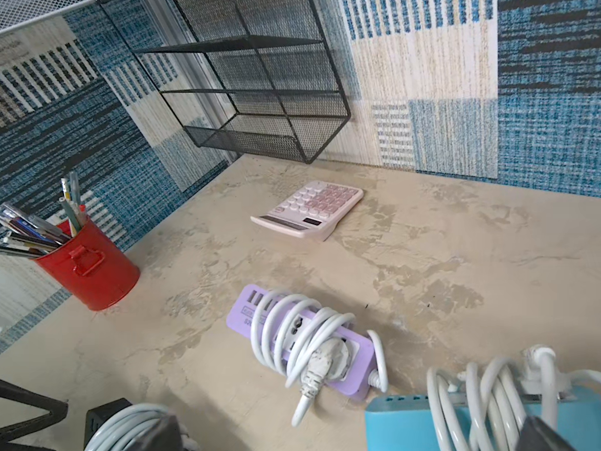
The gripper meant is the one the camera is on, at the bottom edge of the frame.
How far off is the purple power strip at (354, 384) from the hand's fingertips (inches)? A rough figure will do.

8 in in a straight line.

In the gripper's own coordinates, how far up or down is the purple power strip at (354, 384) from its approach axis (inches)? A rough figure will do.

The gripper should go 6 in down.

